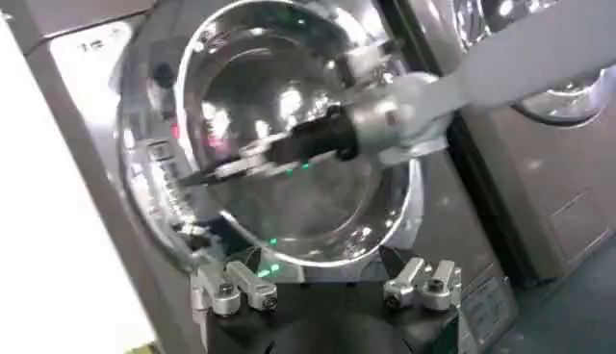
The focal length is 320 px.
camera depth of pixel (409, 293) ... 13 cm
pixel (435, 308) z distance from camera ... 13 cm
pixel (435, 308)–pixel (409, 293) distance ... 1 cm
